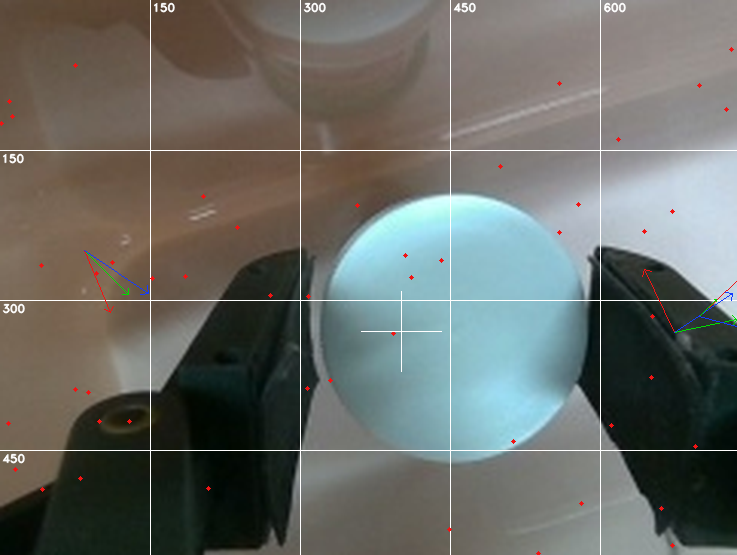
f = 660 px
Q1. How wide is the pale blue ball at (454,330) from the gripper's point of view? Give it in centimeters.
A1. Approximately 3.3 cm.

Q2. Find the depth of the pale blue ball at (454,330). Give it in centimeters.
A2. Approximately 8.0 cm.

